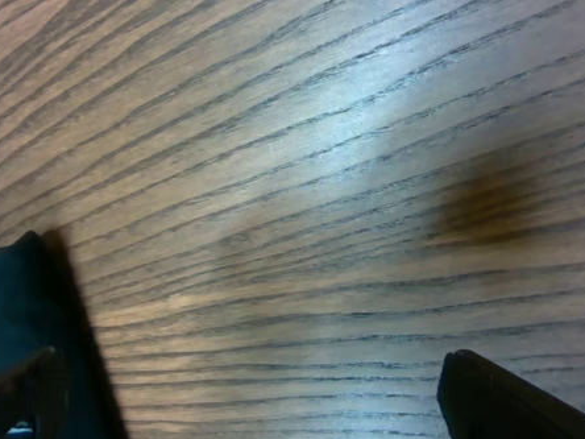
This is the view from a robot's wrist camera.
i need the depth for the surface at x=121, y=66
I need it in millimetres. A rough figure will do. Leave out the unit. 149
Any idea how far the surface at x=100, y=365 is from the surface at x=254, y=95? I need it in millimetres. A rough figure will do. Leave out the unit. 131
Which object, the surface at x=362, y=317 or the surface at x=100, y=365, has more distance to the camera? surface at x=100, y=365
